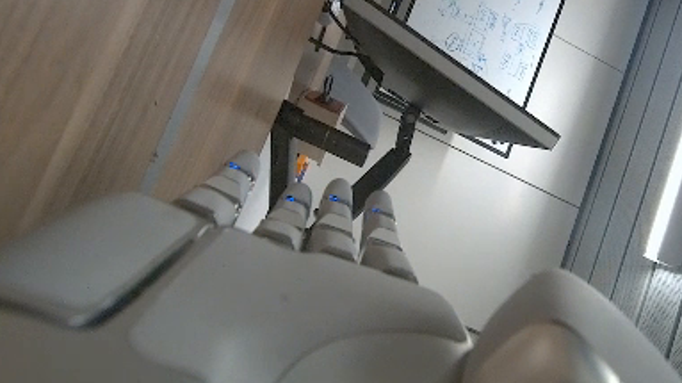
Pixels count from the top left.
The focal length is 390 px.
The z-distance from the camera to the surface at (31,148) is 0.164 metres.
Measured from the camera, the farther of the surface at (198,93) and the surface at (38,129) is the surface at (198,93).
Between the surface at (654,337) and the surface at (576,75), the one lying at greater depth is the surface at (576,75).
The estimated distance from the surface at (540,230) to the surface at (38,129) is 2.453 metres.
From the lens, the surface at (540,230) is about 2.222 metres away.
